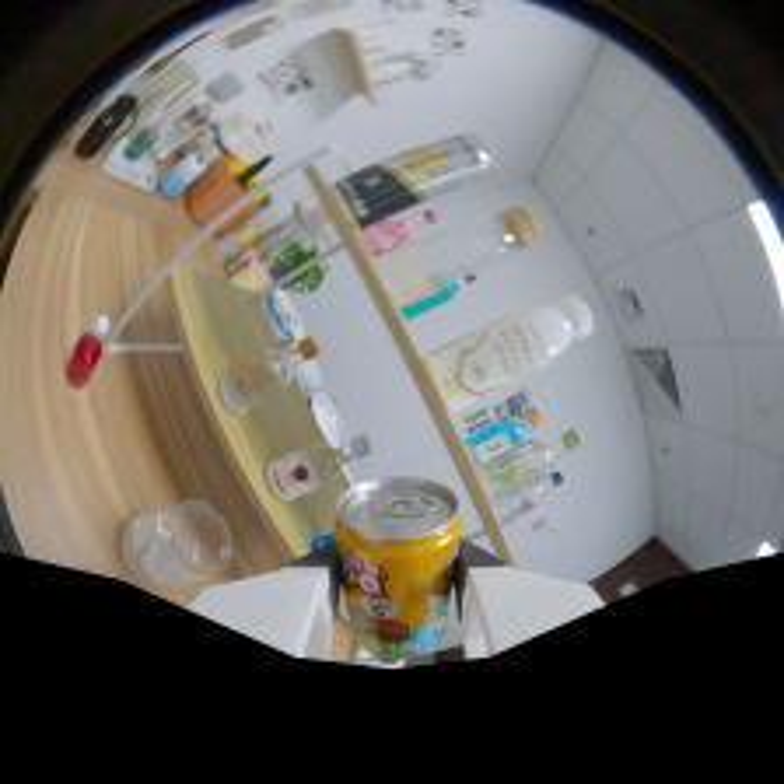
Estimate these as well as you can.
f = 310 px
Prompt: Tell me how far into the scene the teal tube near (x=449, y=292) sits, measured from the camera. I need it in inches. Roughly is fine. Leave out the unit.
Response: 13

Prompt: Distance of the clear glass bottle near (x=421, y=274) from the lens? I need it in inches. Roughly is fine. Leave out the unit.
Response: 9

